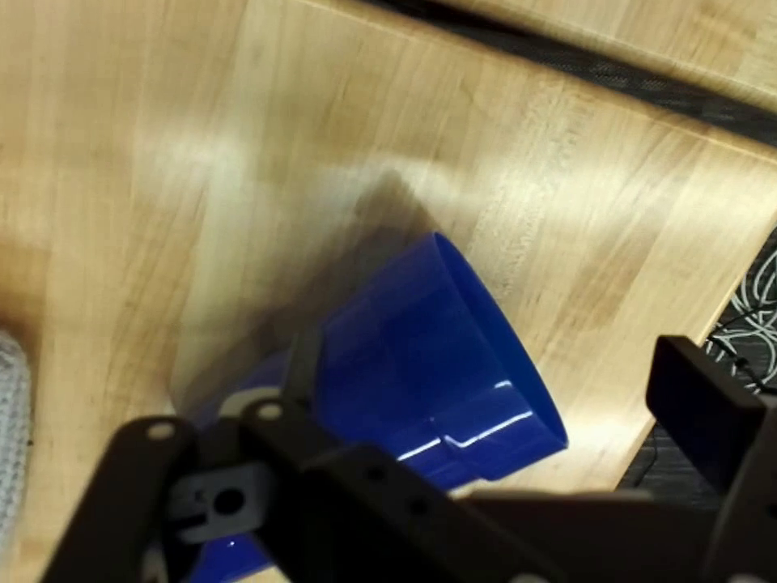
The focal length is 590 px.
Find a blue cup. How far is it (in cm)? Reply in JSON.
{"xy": [430, 385], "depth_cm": 17.3}
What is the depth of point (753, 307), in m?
1.525
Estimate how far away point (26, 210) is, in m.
0.225
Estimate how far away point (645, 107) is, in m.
0.233
